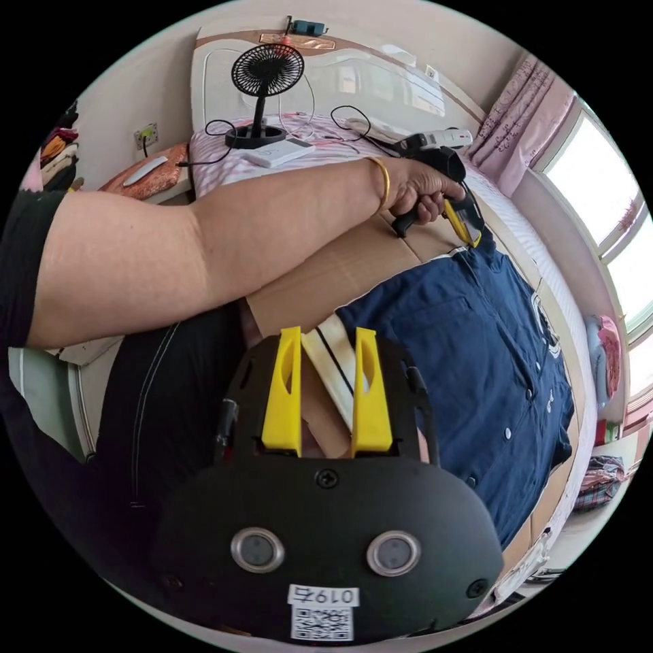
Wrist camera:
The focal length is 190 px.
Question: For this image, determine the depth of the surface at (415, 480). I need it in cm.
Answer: Approximately 4.2 cm.

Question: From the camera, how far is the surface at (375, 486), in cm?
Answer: It's 4.2 cm away.

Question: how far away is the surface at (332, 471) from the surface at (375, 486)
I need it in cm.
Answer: Somewhere around 1.3 cm.

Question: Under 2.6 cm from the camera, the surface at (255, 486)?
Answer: Nope

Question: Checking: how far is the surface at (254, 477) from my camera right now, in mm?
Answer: Looks like 44 mm.

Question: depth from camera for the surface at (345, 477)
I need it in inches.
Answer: Maybe 1.7 in.

